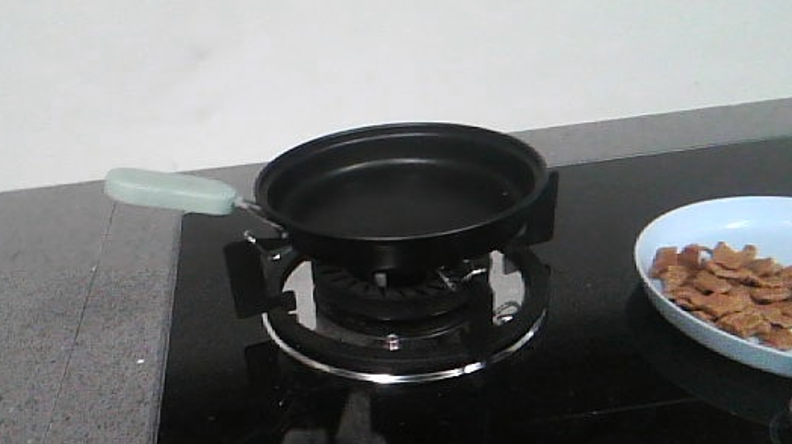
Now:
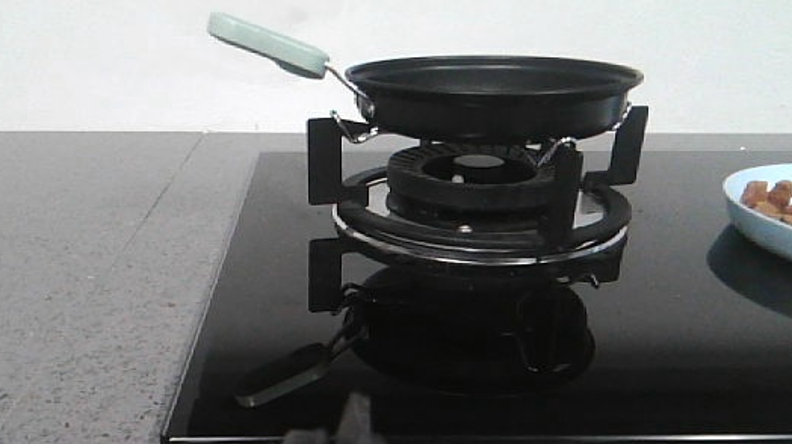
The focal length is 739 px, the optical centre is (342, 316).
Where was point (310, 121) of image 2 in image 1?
[227, 249]
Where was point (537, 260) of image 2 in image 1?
[462, 371]
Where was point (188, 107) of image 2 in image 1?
[101, 157]
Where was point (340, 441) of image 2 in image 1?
on the gripper
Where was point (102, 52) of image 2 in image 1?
[0, 113]
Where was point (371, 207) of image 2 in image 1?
[299, 310]
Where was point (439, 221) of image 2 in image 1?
[367, 328]
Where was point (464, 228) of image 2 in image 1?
[392, 339]
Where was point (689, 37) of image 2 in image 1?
[600, 30]
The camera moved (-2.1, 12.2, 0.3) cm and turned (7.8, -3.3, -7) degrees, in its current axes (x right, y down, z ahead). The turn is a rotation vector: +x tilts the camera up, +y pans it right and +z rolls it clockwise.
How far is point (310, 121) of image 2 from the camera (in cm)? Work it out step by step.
In image 1: (227, 249)
Lens distortion: small
With the camera's turn undone = (227, 249) rotated by (-7.8, 3.3, 7) degrees = (273, 339)
Shift in y = 339 - 121 = 218 px
Pixels from centre = 339 - 316 = 23 px
Depth = (focal length · move down - pixels from centre · move ahead) / shift = (739 · 12.2 - 23 · 0.3) / 218 = (9015.8 - 6.9) / 218 = 9008.9 / 218 = 41.3 cm
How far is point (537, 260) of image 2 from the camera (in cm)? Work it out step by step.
In image 1: (462, 371)
Lens distortion: small
With the camera's turn undone = (462, 371) rotated by (-7.8, 3.3, 7) degrees = (495, 492)
Shift in y = 492 - 260 = 232 px
Pixels from centre = 492 - 316 = 176 px
Depth = (focal length · move down - pixels from centre · move ahead) / shift = (739 · 12.2 - 176 · 0.3) / 232 = (9015.8 - 52.8) / 232 = 8963 / 232 = 38.6 cm
